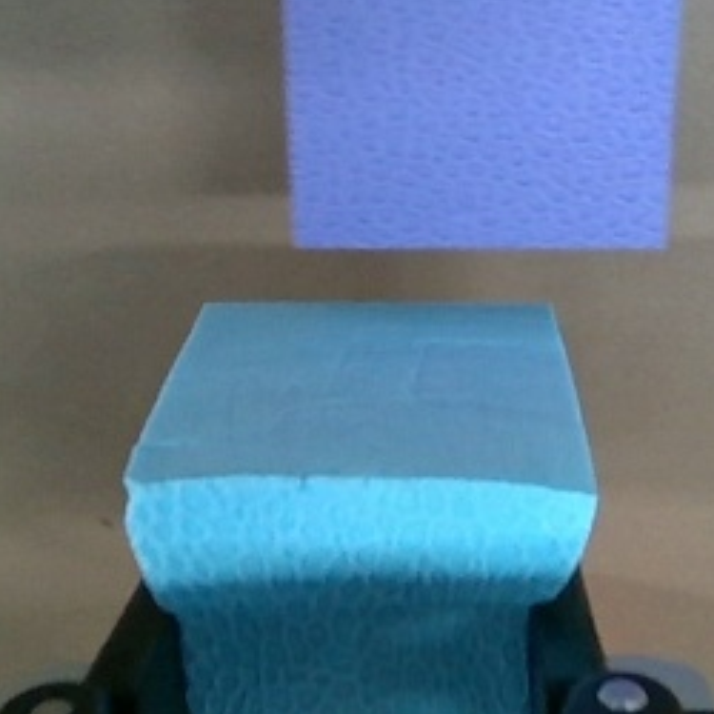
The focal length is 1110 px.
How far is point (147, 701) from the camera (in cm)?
12.7
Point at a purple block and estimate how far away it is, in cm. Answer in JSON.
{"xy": [478, 12], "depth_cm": 16.4}
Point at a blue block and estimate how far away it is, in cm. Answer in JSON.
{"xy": [364, 484], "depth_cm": 13.0}
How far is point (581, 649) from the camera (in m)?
0.131
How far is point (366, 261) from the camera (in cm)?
24.3
